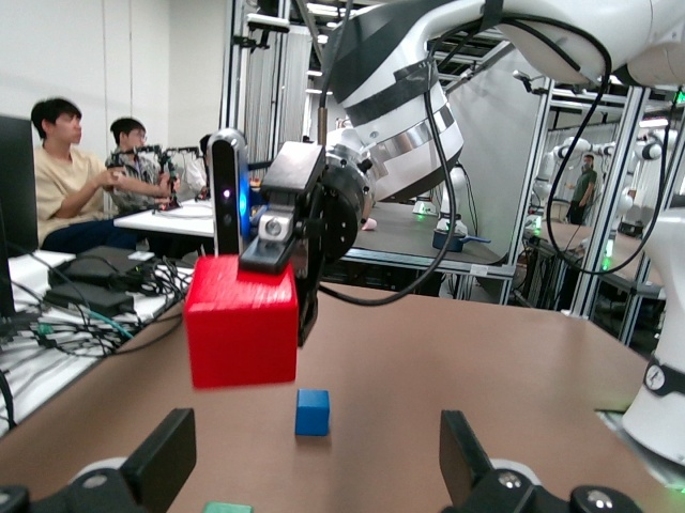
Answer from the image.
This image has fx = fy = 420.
Input: teleop check: sideways distance from claw to the red block?
Output: 53mm left
Input: Is the red block still farther away than 50mm along the line the tool tip is pointing? Yes or no?
Output: Yes
